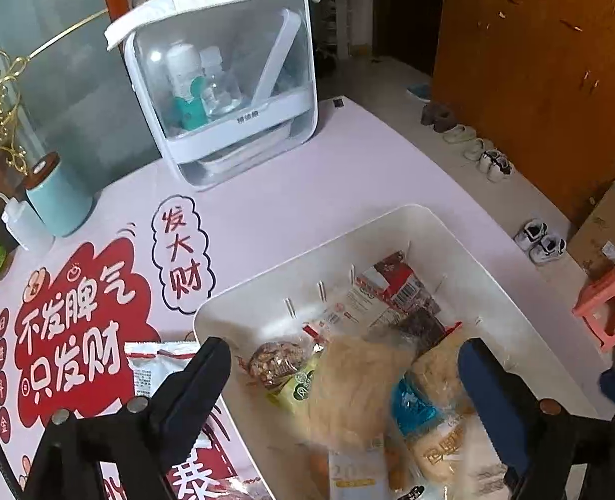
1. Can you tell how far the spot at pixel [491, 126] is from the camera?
151.9 cm
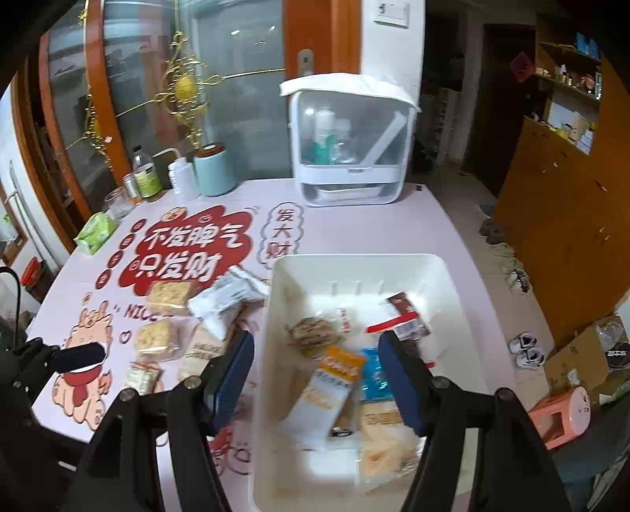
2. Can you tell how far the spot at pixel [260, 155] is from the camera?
66.6 cm
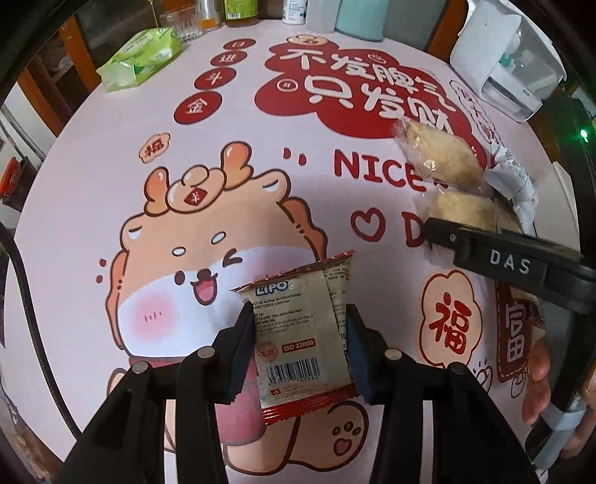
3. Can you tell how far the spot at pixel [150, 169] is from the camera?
17.3 cm
